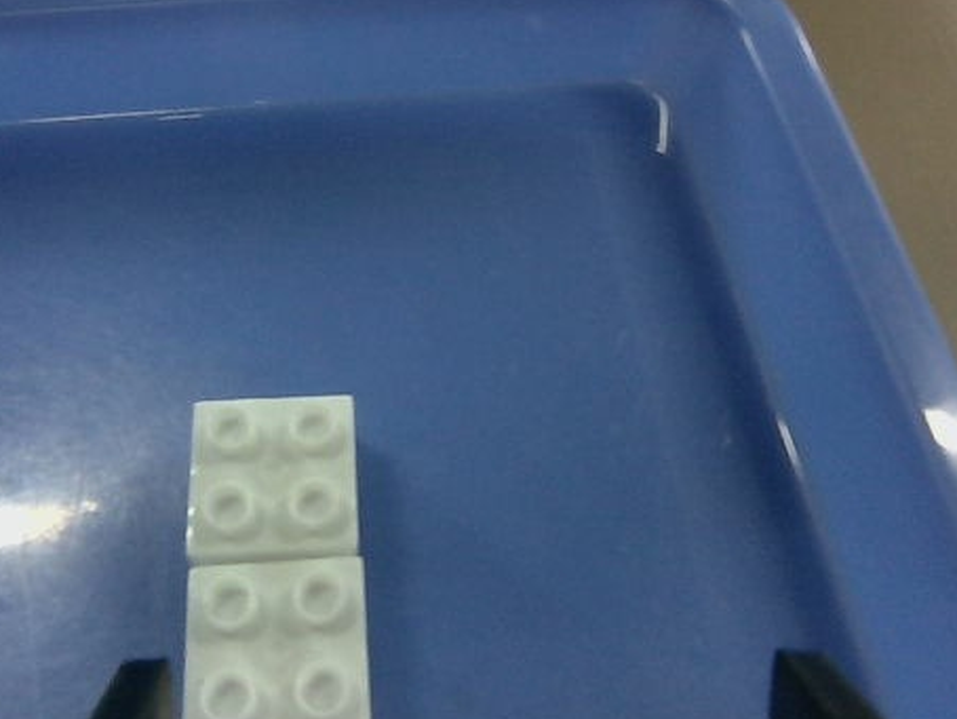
Question: Operator question: is the tray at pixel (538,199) to the gripper's left in this view?
Answer: no

Question: how far do the fingers have to go forward to get to the tray
Report lengths in cm.
Answer: It's 10.1 centimetres.

